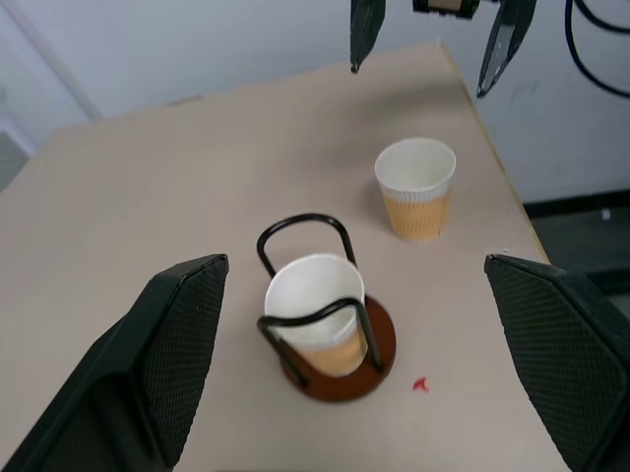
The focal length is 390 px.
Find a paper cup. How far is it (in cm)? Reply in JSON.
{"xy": [414, 169], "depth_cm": 37.7}
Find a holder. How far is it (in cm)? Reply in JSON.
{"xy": [322, 387], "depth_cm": 31.6}
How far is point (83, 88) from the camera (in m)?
0.906
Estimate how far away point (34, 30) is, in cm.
81.1
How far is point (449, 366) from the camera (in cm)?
31.1
